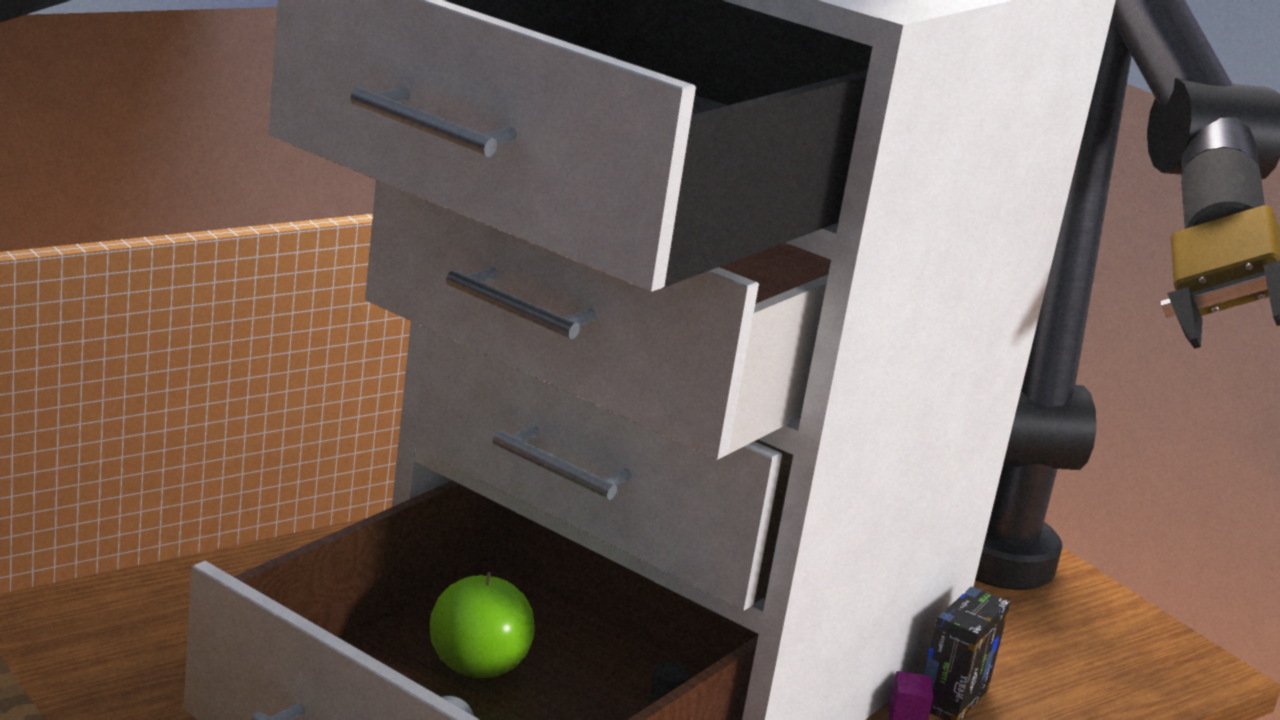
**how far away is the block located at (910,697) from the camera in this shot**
~1.48 meters

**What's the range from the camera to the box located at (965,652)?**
~1.49 meters

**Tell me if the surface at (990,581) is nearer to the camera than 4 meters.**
Yep

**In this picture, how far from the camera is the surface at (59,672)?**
~1.41 meters

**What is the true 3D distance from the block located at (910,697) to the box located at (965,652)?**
~0.05 meters

